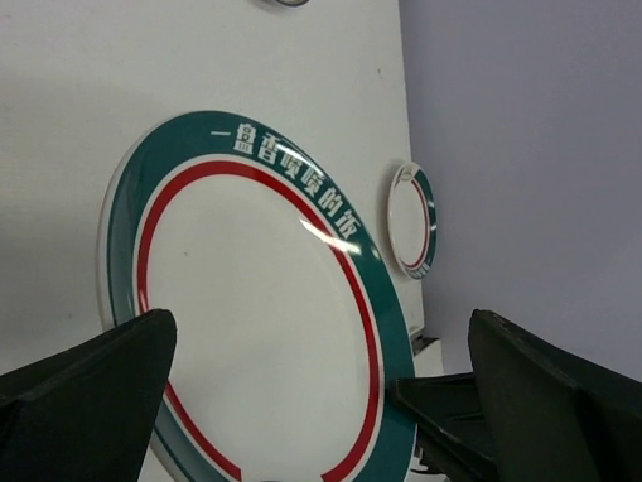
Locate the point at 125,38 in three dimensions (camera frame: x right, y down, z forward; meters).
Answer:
(-0.155, -0.161, 0.403)

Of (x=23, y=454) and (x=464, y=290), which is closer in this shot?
(x=23, y=454)

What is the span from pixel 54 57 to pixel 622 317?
32.65 inches

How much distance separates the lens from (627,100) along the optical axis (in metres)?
0.737

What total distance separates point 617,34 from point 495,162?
0.840ft

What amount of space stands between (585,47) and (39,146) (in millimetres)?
776

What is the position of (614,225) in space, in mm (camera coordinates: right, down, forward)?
(466, -25, 761)

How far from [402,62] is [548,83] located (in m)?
0.245

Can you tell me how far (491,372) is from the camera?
0.126 meters

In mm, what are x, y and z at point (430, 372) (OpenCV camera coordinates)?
(204, 245, 897)

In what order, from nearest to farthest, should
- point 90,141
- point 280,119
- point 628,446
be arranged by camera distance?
point 628,446 < point 90,141 < point 280,119

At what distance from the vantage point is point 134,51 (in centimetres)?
40.9

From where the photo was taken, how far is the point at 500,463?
0.119 m

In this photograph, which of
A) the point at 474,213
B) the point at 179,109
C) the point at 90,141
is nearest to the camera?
the point at 90,141

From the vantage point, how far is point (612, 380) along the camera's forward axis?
0.086 metres

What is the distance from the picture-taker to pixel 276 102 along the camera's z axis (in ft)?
1.846

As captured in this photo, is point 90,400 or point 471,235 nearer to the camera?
point 90,400

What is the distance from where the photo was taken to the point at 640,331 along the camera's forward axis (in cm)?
75.6

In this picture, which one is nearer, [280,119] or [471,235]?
[280,119]

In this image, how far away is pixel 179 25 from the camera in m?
0.451

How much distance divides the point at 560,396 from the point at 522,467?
0.027m

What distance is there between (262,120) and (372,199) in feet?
0.845

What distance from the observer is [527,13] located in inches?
31.71
